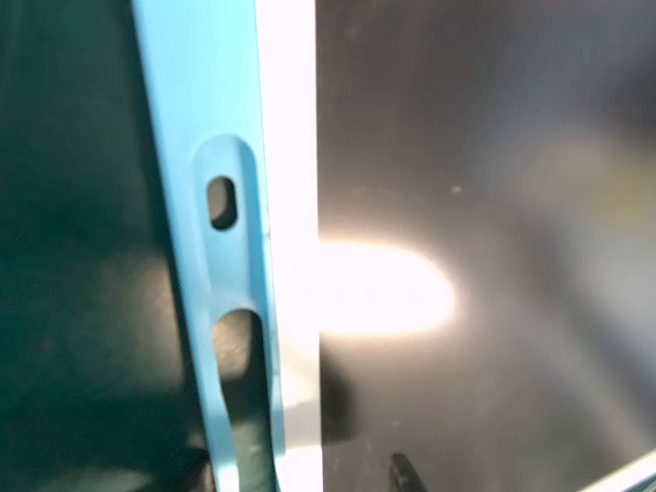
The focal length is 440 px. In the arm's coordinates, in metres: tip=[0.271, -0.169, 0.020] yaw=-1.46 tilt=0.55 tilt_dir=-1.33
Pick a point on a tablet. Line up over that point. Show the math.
Tablet: pixel (563, 132)
Where the gripper would land: (289, 434)
Error right in the picture ≈ 0.065 m
Error up in the picture ≈ 0.059 m
Picture right, in the arm's axes = (cos(yaw), sin(yaw)) = (cos(-1.46), sin(-1.46)) = (0.111, -0.994)
Picture up, in the arm's axes = (-sin(yaw), cos(yaw)) = (0.994, 0.111)
Move = error right × picture right + error up × picture up = 0.065 × (0.111, -0.994) + 0.059 × (0.994, 0.111) = (0.066, -0.058) m
New position = tip + move = (0.271, -0.169) + (0.066, -0.058) = (0.337, -0.227) m
Distance to move = √(0.066² + (-0.058)²) = 0.088 m
Lined up before the move (within 0.02 m)? 0.088 ≥ 0.02, so no
